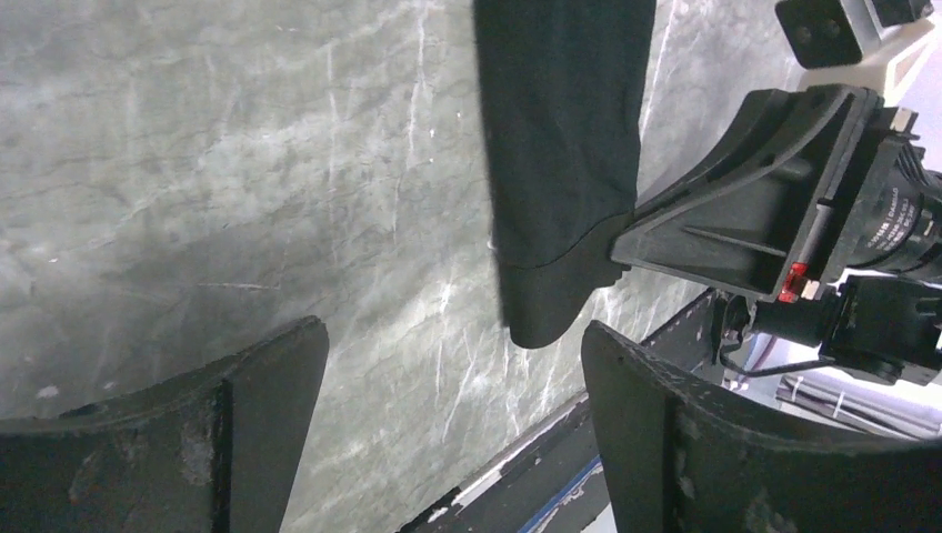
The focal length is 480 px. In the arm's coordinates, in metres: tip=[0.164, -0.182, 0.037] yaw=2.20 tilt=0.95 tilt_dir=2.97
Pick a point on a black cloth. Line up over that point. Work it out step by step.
Black cloth: pixel (563, 49)
Spot straight below the gripper: (391, 300)
Offset right in the picture ≈ 0.077 m
Offset up in the picture ≈ 0.089 m
Picture right, in the arm's axes = (cos(yaw), sin(yaw)) = (cos(2.20), sin(2.20)) = (-0.589, 0.808)
Picture up, in the arm's axes = (-sin(yaw), cos(yaw)) = (-0.808, -0.589)
Move = offset right · picture right + offset up · picture up = 0.077 · (-0.589, 0.808) + 0.089 · (-0.808, -0.589) = (-0.117, 0.010) m
Goal = tip + move = (0.164, -0.182) + (-0.117, 0.010) = (0.047, -0.172) m
Distance to move = √((-0.117)² + 0.010²) = 0.117 m
Already lined up (within 0.02 m)? 0.117 ≥ 0.02, so no
